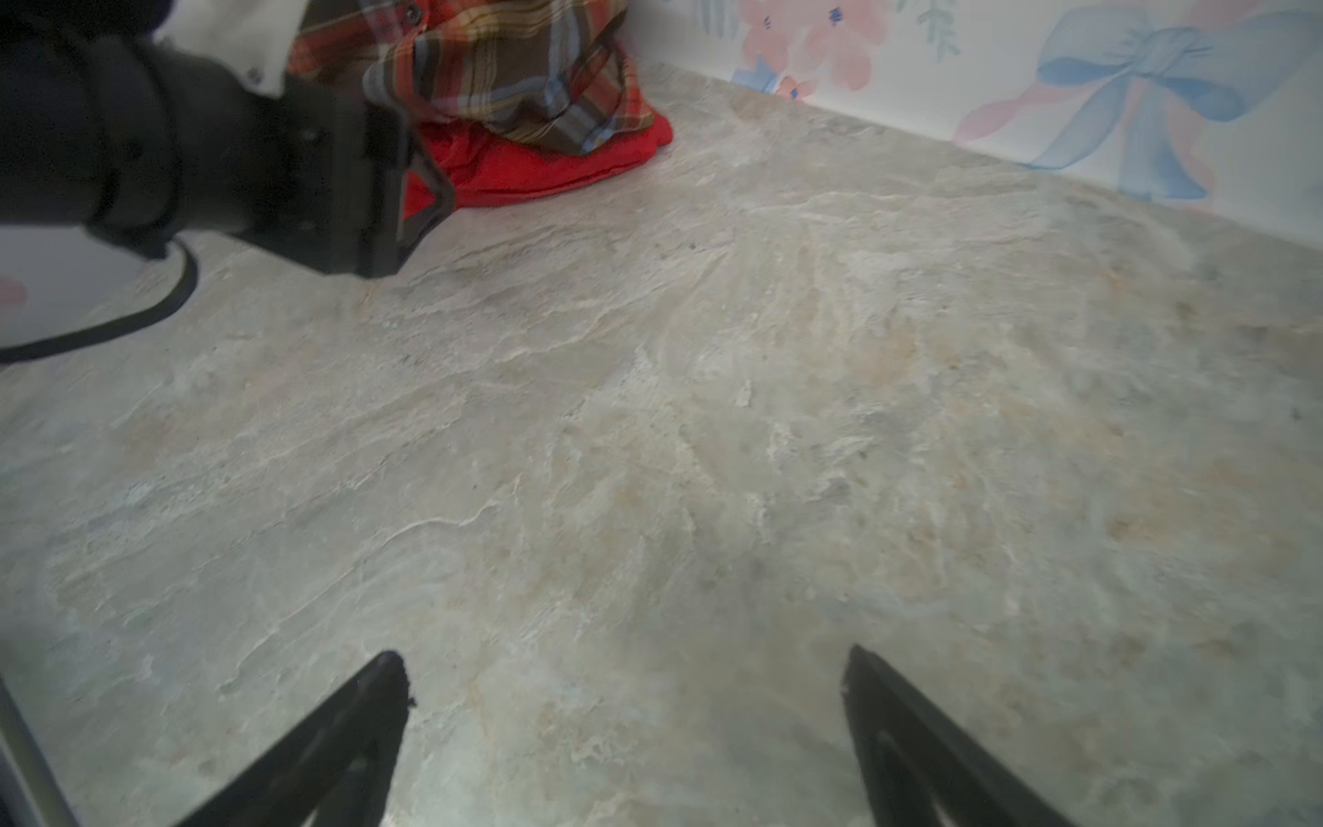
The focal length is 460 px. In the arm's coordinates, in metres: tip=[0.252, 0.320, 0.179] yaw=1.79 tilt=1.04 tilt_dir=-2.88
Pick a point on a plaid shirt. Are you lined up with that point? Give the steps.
Plaid shirt: pixel (526, 67)
Going straight down, the gripper lands at: (650, 705)
Error right in the picture ≈ -0.070 m
Error up in the picture ≈ 0.358 m
Picture right, in the arm's axes = (cos(yaw), sin(yaw)) = (cos(1.79), sin(1.79)) = (-0.217, 0.976)
Picture up, in the arm's axes = (-sin(yaw), cos(yaw)) = (-0.976, -0.217)
Move = error right × picture right + error up × picture up = -0.070 × (-0.217, 0.976) + 0.358 × (-0.976, -0.217) = (-0.334, -0.146) m
New position = tip + move = (0.252, 0.320) + (-0.334, -0.146) = (-0.082, 0.174) m
Distance to move = √((-0.334)² + (-0.146)²) = 0.365 m
Lined up (within 0.02 m)? 0.365 ≥ 0.02, so no
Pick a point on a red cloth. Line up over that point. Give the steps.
Red cloth: pixel (498, 170)
Going straight down, the gripper lands at: (650, 705)
Error right in the picture ≈ -0.111 m
Error up in the picture ≈ 0.357 m
Picture right, in the arm's axes = (cos(yaw), sin(yaw)) = (cos(1.79), sin(1.79)) = (-0.217, 0.976)
Picture up, in the arm's axes = (-sin(yaw), cos(yaw)) = (-0.976, -0.217)
Move = error right × picture right + error up × picture up = -0.111 × (-0.217, 0.976) + 0.357 × (-0.976, -0.217) = (-0.324, -0.186) m
New position = tip + move = (0.252, 0.320) + (-0.324, -0.186) = (-0.072, 0.134) m
Distance to move = √((-0.324)² + (-0.186)²) = 0.374 m
Already lined up (within 0.02 m)? 0.374 ≥ 0.02, so no
